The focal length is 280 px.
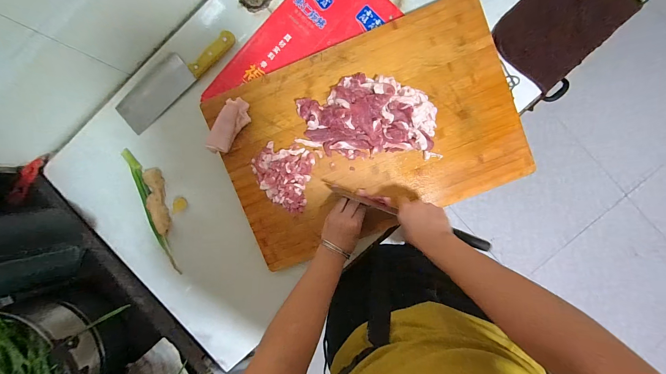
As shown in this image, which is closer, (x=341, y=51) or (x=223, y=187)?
(x=341, y=51)

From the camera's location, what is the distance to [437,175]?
0.557 meters

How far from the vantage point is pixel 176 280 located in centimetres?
60.3

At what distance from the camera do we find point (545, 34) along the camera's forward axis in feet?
1.809

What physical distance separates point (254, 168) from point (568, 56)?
657 mm

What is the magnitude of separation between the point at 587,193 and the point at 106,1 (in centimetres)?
172.9

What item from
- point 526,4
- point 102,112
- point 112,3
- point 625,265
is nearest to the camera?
point 112,3

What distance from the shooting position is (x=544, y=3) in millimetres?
549

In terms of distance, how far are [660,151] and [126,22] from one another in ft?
6.639

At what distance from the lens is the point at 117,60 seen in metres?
0.548

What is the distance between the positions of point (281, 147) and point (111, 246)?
0.434 metres

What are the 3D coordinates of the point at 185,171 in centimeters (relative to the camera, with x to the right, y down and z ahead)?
(-31.8, -3.3, 60.4)

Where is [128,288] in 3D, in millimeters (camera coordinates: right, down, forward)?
(-421, 209, 576)

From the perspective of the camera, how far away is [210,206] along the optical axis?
2.013 ft

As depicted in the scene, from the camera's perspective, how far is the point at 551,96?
40.69 inches

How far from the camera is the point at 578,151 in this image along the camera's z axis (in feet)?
4.107

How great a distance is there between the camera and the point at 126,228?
0.608m

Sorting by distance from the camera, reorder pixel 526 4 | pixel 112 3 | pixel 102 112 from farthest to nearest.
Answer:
pixel 102 112, pixel 526 4, pixel 112 3

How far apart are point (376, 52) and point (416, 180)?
0.853ft

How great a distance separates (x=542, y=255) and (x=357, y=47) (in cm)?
125.5

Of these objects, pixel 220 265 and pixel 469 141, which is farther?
pixel 220 265

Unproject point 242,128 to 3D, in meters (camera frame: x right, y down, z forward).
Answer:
(-0.176, -0.114, 0.547)
